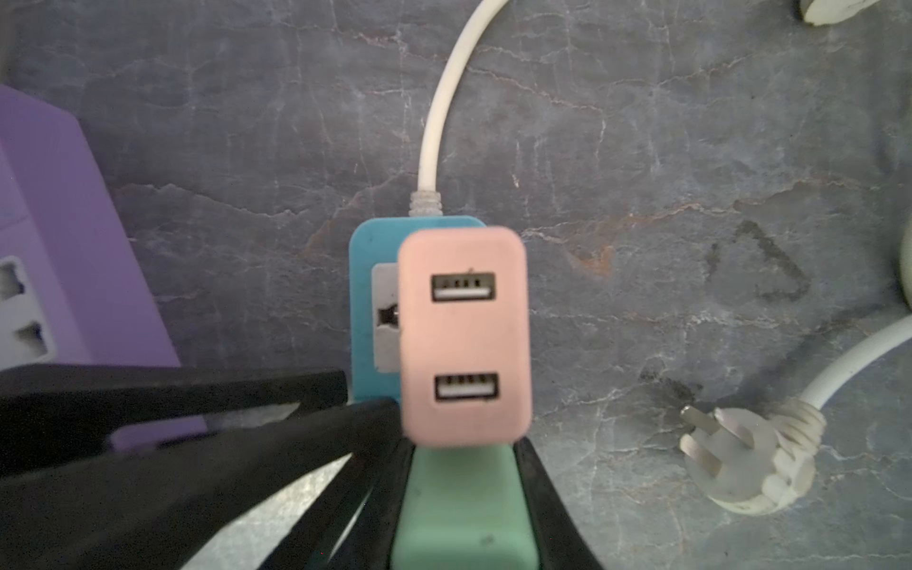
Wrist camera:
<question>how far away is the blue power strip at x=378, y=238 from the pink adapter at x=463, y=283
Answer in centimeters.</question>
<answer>5.4 centimeters</answer>
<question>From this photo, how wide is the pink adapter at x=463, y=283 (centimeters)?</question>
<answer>2.5 centimeters</answer>
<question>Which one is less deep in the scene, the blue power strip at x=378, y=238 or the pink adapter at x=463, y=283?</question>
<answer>the pink adapter</answer>
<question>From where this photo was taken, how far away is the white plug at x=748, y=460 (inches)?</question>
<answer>4.5 inches</answer>
